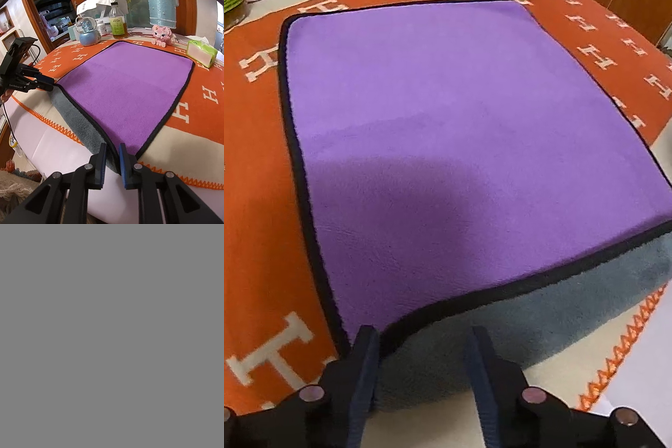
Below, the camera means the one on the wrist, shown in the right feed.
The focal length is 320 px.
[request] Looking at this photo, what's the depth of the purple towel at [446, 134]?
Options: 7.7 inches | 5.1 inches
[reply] 7.7 inches
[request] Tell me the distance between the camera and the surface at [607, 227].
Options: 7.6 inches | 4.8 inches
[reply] 7.6 inches
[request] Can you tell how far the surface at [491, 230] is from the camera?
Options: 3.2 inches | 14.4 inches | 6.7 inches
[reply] 6.7 inches
